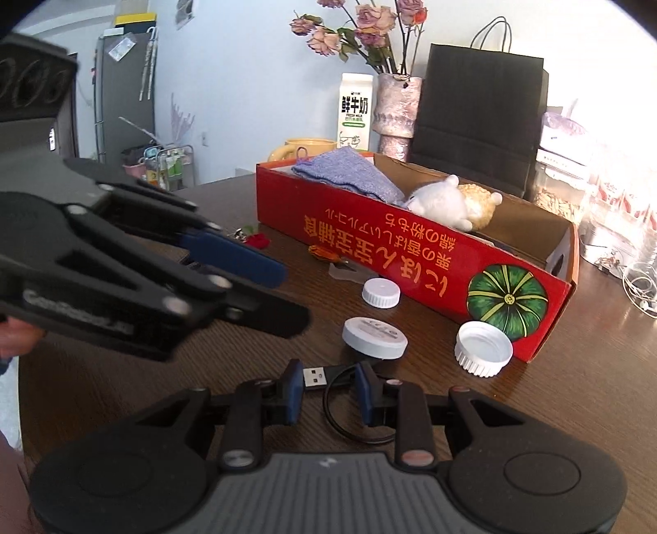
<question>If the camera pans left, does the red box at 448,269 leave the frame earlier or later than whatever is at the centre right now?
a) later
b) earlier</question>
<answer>b)</answer>
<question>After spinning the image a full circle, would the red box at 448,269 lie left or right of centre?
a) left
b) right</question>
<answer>b)</answer>
